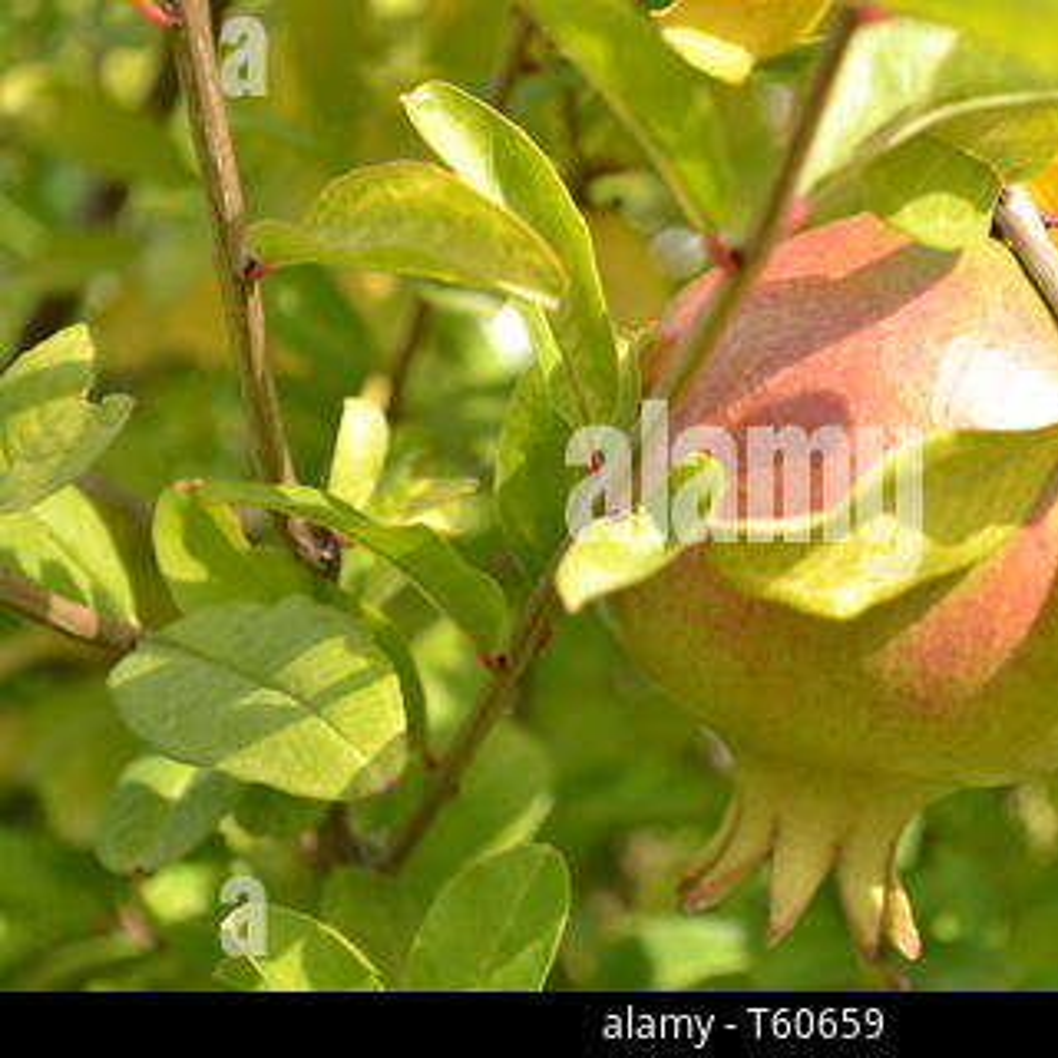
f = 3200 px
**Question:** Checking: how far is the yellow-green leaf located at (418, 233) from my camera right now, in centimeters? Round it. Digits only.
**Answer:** 45

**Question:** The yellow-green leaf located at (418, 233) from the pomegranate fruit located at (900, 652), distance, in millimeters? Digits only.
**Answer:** 91

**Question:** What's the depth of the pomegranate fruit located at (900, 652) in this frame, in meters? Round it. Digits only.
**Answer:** 0.46

